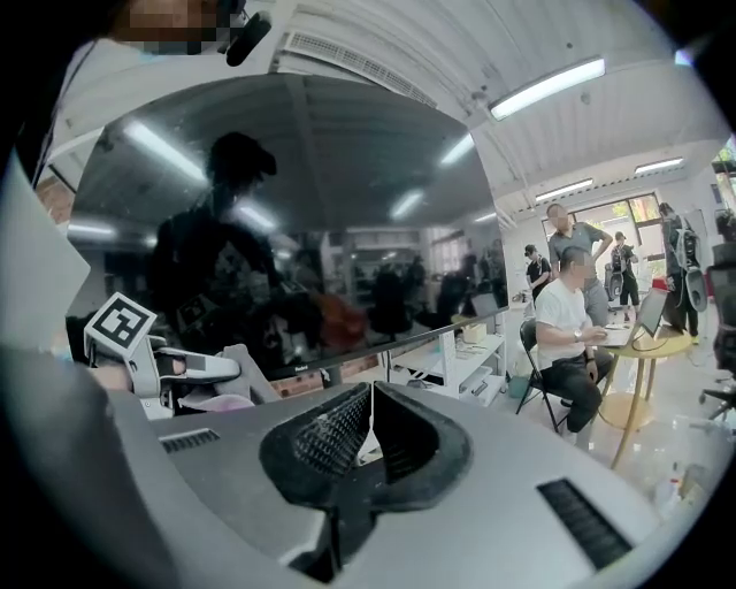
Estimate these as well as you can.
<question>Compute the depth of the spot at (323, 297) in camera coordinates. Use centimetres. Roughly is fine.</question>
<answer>28</answer>
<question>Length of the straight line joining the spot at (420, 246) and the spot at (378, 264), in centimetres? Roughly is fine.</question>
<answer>11</answer>
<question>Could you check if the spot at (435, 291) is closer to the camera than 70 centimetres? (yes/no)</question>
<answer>Yes</answer>
